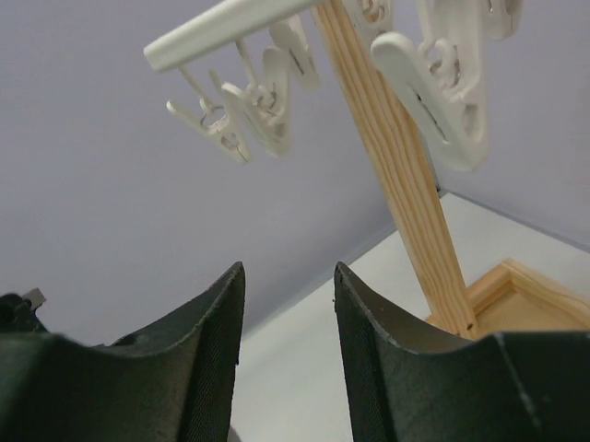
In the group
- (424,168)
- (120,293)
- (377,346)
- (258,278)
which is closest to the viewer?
(377,346)

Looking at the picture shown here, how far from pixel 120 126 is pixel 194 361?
539mm

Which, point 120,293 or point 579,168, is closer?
point 579,168

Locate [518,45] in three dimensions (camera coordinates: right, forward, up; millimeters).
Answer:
(274, 433, 214)

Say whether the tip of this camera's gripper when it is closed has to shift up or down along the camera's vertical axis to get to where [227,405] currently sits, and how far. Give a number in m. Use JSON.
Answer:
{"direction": "down", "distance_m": 0.034}

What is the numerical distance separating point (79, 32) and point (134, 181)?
21.1 centimetres

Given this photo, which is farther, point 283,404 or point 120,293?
point 120,293

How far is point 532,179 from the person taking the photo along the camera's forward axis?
1.750 feet

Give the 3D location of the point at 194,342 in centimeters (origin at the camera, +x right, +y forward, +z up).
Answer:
(-2.1, 7.5, -2.5)

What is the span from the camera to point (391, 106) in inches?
11.70

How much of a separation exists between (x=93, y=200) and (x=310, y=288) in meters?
0.418

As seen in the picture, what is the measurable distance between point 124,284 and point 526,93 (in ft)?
2.199

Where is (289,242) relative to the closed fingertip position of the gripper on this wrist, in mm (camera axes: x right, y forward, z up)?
(-7, 560, -20)

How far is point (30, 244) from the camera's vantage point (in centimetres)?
54.0

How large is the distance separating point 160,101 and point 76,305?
14.43 inches

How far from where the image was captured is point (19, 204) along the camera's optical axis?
516mm

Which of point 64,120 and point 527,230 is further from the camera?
point 527,230

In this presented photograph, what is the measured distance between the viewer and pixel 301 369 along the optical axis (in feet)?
1.857

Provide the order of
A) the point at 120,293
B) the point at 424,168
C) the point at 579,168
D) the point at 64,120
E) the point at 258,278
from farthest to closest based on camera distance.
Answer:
the point at 258,278
the point at 120,293
the point at 64,120
the point at 579,168
the point at 424,168

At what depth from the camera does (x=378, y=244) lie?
70.1 cm

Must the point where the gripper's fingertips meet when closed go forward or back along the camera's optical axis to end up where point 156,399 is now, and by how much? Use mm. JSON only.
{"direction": "back", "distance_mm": 94}

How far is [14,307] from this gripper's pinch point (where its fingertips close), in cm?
13.5

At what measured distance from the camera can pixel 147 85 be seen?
1.705 ft

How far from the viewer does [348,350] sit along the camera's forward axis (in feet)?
0.375

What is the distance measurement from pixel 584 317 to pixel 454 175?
354 millimetres

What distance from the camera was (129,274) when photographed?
61.5cm

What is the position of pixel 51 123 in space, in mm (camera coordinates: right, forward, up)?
(-336, 495, 136)
